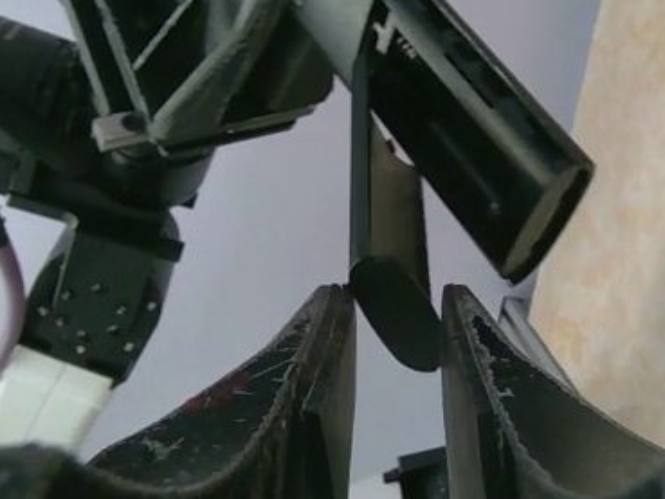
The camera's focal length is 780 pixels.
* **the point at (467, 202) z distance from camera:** 6.3 inches
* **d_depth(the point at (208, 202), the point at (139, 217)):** 14.4 inches
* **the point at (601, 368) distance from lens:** 22.4 inches
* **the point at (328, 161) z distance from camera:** 28.5 inches
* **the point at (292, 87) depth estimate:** 9.7 inches
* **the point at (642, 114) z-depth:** 21.3 inches
